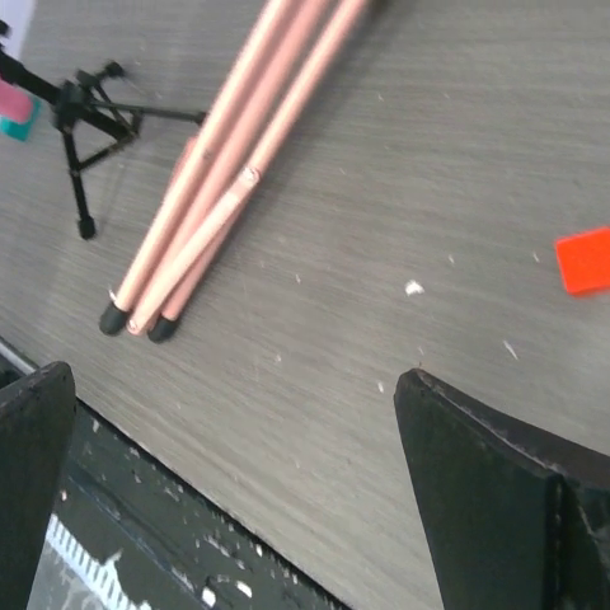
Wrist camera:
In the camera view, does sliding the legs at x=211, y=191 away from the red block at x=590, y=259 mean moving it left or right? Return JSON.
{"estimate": "left"}

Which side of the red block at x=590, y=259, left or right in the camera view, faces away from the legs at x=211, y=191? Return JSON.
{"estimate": "right"}

